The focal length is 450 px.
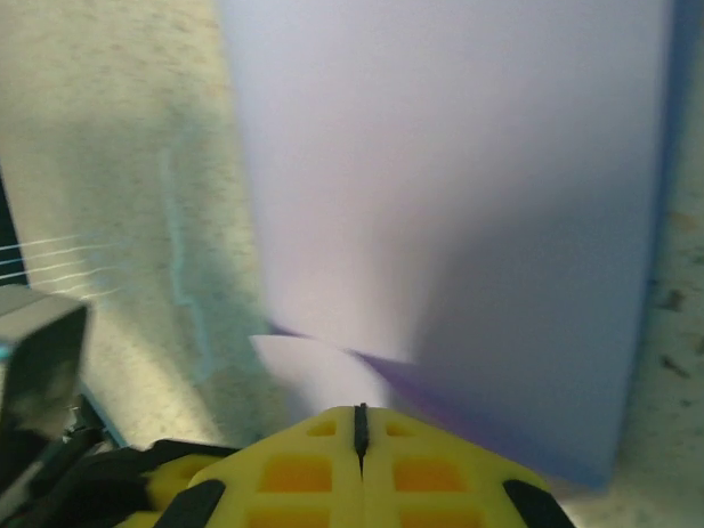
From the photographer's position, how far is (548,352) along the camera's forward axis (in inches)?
3.09

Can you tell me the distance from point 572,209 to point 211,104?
0.115m

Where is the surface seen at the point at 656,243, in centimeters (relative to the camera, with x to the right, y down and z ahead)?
(4.3, -0.3, 6.3)

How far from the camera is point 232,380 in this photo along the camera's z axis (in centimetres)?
17.9

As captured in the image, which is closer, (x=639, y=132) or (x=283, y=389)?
(x=639, y=132)

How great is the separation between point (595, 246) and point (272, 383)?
0.117 meters

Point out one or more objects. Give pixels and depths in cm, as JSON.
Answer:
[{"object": "paper", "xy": [446, 193], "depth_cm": 8.6}]

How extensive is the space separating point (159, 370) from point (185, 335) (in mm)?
57

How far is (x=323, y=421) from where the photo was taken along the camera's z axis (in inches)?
3.21

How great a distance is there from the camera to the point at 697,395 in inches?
2.49

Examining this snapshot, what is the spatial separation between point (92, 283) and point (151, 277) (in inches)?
4.83

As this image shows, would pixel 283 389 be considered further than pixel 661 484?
Yes

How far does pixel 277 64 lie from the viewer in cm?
11.4

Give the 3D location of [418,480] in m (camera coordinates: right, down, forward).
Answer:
(0.010, 0.034, 0.070)

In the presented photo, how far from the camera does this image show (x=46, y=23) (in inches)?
9.79

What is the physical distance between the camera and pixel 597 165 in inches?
2.60

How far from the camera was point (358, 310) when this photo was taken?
0.113 meters

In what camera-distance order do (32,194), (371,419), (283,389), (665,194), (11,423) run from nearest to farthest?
(665,194) < (371,419) < (11,423) < (283,389) < (32,194)
